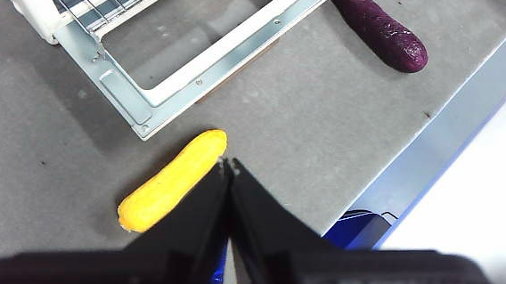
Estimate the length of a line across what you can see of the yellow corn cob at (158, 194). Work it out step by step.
Real size ≈ 13.5 cm
Edge pixels: (122, 226), (226, 136)
Apparent size = √((226 − 122)² + (226 − 136)²) = 138 px
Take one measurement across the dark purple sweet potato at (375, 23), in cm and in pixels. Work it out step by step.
Real size ≈ 4.2 cm
Edge pixels: (362, 39), (385, 12)
Apparent size = √((385 − 362)² + (39 − 12)²) = 35 px
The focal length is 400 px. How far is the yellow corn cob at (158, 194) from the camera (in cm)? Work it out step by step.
Depth = focal length × real size / apparent size = 400 × 13.5 / 138 = 39.1 cm
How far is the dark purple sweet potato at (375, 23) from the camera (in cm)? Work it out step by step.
Depth = focal length × real size / apparent size = 400 × 4.2 / 35 = 48.0 cm
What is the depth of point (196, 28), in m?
0.512
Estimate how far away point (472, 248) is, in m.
0.414
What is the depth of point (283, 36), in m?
0.516
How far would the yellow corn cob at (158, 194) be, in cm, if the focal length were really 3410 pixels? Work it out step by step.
Depth = focal length × real size / apparent size = 3410 × 13.5 / 138 = 333.6 cm
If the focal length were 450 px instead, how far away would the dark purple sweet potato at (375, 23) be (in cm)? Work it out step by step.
Depth = focal length × real size / apparent size = 450 × 4.2 / 35 = 54.0 cm
